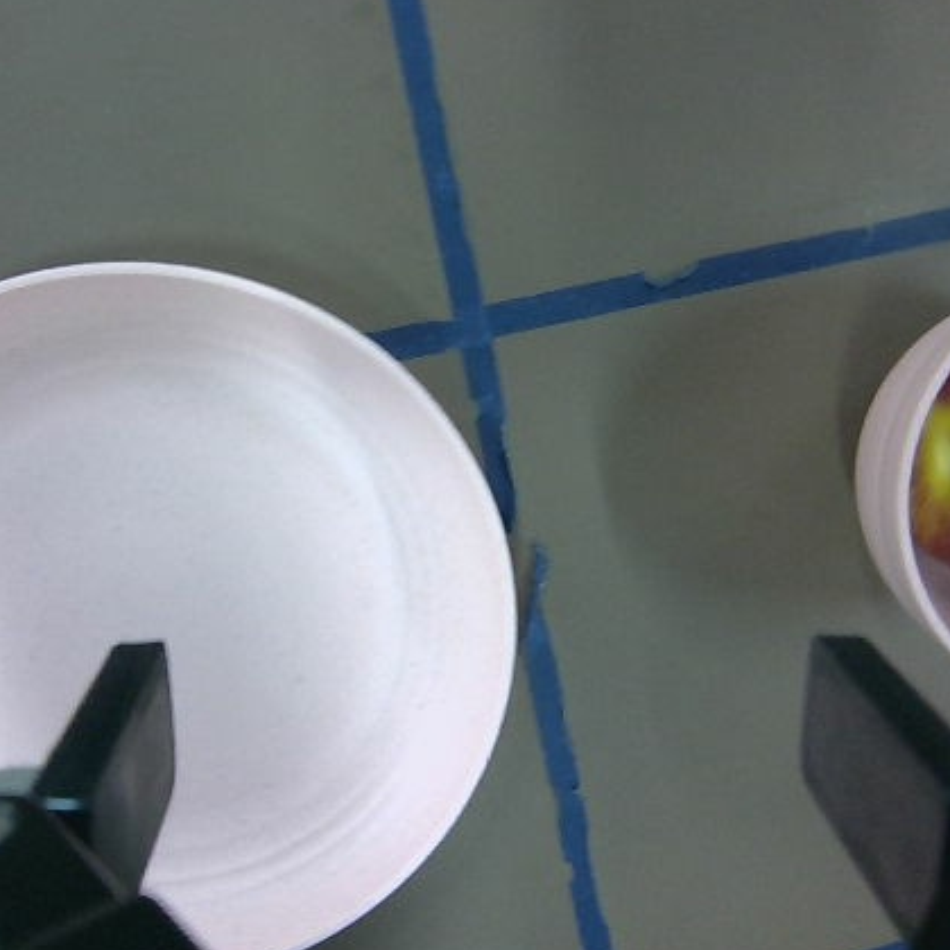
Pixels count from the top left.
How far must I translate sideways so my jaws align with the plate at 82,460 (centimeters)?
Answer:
left 10.5
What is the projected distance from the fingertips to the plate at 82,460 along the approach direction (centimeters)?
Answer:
13.4
